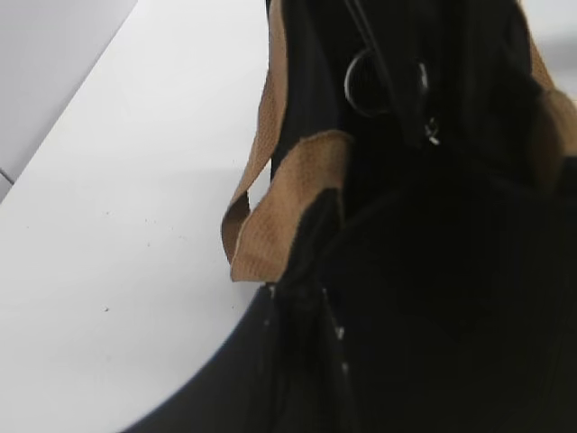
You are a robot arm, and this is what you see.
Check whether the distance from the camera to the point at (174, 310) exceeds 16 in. No
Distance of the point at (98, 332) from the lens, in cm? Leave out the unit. 31
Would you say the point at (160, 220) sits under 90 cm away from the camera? Yes
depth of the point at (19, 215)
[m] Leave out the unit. 0.40
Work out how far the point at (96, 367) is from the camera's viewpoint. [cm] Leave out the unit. 29
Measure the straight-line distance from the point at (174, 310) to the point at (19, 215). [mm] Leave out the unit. 201
